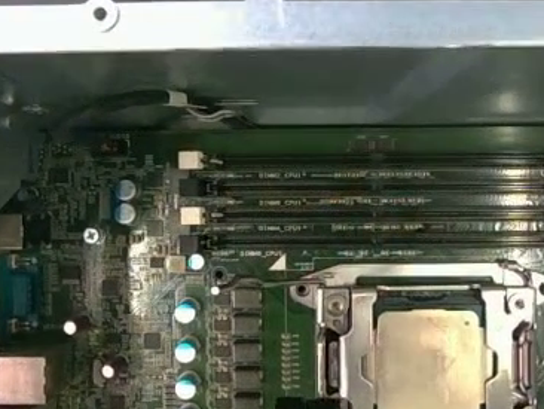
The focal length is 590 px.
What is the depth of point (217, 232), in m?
0.23
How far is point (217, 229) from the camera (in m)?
0.23
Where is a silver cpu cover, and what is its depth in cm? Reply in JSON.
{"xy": [427, 344], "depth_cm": 22.0}
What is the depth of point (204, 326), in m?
0.23
